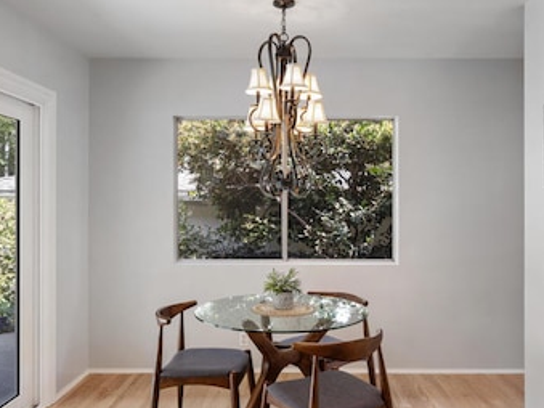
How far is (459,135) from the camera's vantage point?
14.5 feet

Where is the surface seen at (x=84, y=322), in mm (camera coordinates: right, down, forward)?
(-1459, 919, 4329)

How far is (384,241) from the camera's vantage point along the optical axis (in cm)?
451

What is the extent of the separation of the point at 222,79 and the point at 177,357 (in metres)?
2.28

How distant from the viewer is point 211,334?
4.39 meters

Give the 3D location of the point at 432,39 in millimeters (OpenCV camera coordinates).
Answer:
(1106, -1130, 3913)

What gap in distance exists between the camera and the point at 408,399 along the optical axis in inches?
149

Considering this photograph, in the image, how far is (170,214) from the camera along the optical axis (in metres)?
4.44

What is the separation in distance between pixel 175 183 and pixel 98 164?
0.62m

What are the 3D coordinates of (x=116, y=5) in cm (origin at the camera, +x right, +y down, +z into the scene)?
(-90, -114, 329)

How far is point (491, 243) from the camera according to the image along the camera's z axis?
173 inches

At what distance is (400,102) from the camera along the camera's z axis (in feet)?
14.6

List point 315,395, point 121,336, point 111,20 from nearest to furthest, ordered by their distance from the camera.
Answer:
point 315,395 < point 111,20 < point 121,336

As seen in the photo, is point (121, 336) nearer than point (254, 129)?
No

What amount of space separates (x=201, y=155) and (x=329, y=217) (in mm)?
1152

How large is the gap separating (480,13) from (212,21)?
5.35ft

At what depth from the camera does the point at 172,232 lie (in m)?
4.44

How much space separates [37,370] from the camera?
364 centimetres

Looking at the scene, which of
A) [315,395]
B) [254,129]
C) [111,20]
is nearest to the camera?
[315,395]

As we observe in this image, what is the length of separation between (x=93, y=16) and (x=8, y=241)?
1.46 metres

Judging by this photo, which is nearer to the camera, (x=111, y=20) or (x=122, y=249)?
(x=111, y=20)

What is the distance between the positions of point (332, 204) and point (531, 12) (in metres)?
1.99

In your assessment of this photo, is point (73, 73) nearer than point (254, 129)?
No
